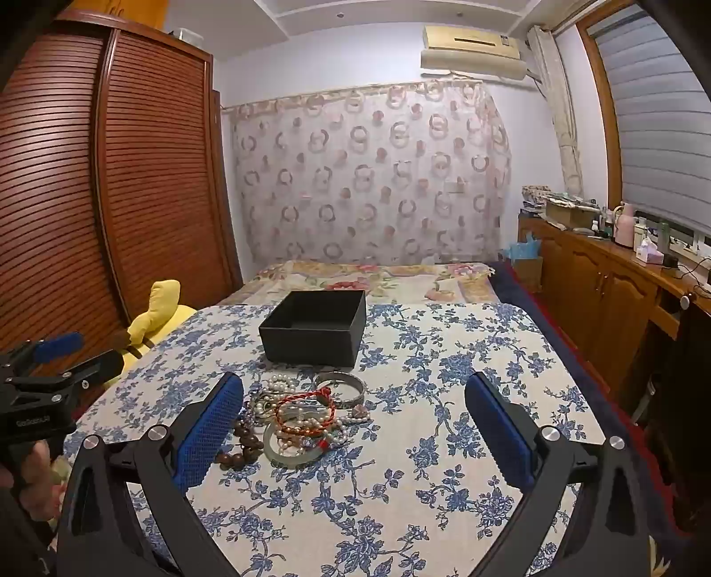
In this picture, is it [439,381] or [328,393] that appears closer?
[328,393]

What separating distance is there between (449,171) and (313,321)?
1952 millimetres

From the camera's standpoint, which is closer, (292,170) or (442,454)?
(442,454)

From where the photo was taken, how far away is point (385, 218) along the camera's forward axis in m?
2.135

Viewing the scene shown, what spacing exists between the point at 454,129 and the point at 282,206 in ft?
5.128

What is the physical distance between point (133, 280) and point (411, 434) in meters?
1.026

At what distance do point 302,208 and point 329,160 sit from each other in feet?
1.506

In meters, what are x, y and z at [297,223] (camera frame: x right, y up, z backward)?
(-0.481, 0.644, -2.235)

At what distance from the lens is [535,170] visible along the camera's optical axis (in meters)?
1.749

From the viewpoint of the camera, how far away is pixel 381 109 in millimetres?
1772

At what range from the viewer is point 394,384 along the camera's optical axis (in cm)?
31.6

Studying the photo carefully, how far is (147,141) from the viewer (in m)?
0.724

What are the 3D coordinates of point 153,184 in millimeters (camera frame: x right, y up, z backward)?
(-812, 465, -815)

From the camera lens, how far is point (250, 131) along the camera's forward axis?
193.1 centimetres

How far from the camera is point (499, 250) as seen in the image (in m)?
2.041

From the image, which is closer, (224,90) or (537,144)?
(537,144)

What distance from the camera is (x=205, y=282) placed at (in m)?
1.226
